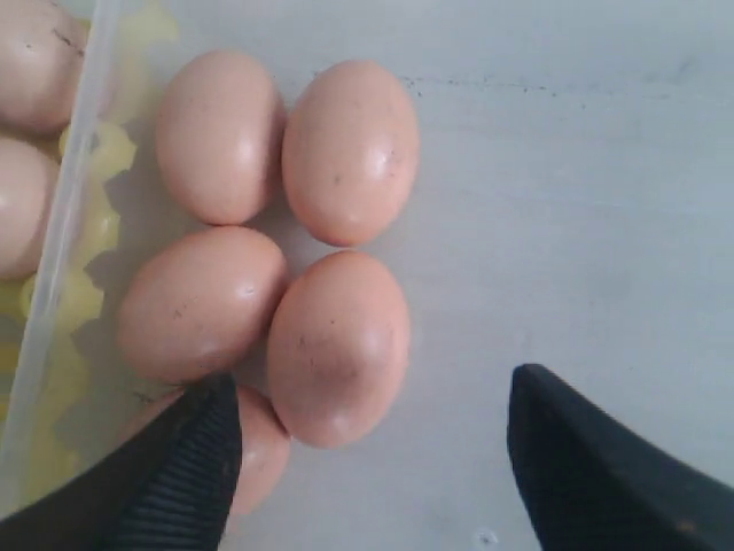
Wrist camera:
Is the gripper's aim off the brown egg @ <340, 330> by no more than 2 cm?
Yes
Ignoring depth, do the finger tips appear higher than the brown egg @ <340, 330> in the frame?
No.
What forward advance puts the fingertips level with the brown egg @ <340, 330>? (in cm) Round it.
I'd say 4 cm.
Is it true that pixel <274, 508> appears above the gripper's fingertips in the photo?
No.
